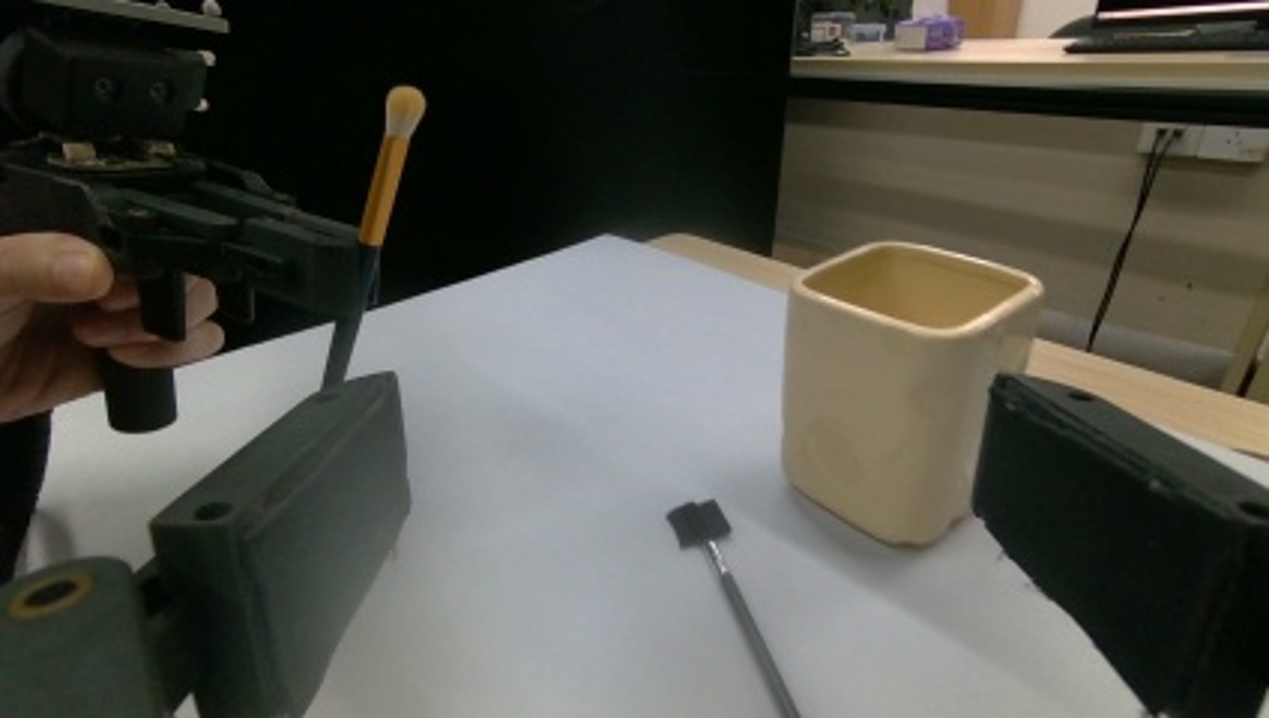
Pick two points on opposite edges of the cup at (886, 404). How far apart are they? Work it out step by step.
Actual size ~ 13.3 cm
Edge pixels: (854, 524), (930, 247)
Apparent size = sqrt((930 - 854)**2 + (524 - 247)**2) = 287 px
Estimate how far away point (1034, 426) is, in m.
0.080
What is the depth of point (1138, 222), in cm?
121.6
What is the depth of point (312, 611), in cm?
6.6
